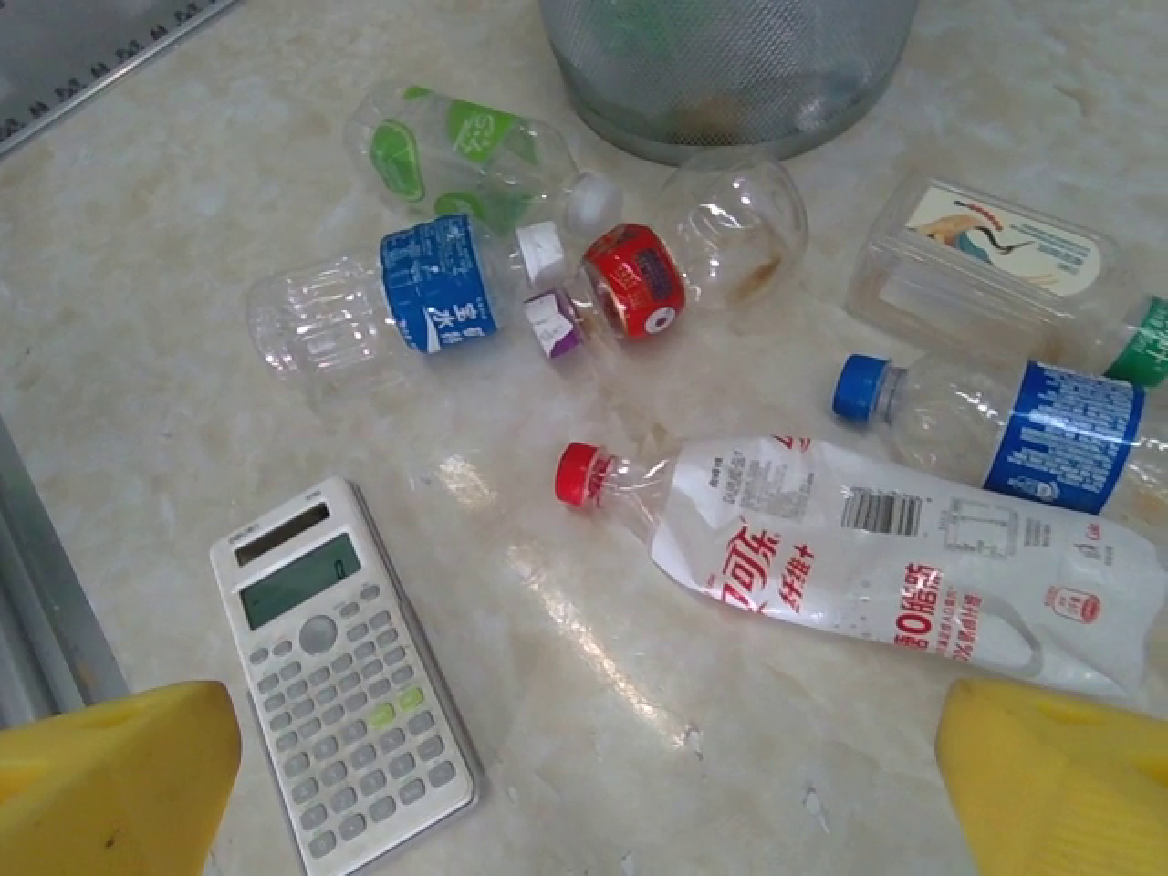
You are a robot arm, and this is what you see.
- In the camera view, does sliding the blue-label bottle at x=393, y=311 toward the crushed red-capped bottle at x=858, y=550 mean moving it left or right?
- right
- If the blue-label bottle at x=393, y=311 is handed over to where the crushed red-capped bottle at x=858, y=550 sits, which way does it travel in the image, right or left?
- right
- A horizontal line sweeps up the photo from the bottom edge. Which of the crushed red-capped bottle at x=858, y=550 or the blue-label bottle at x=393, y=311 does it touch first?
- the crushed red-capped bottle
